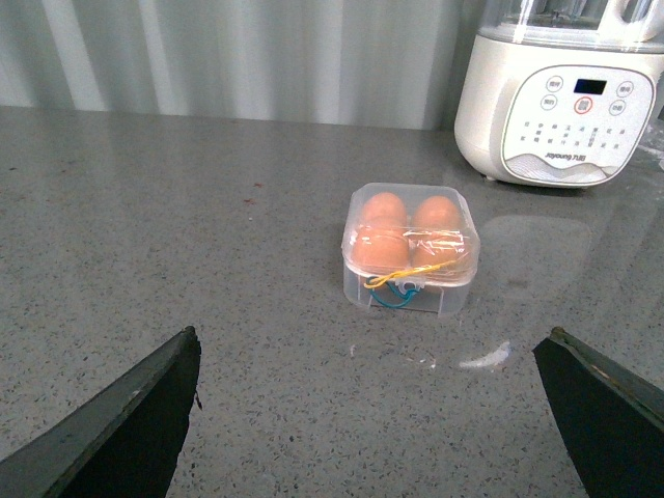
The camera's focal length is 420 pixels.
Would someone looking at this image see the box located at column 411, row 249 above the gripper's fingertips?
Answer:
Yep
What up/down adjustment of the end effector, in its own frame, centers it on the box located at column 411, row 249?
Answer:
Down 7.4 centimeters
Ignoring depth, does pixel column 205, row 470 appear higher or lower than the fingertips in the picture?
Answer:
Lower
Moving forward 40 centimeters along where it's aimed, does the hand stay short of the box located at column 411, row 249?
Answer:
Nope
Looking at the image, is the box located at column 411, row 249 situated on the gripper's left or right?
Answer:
Right
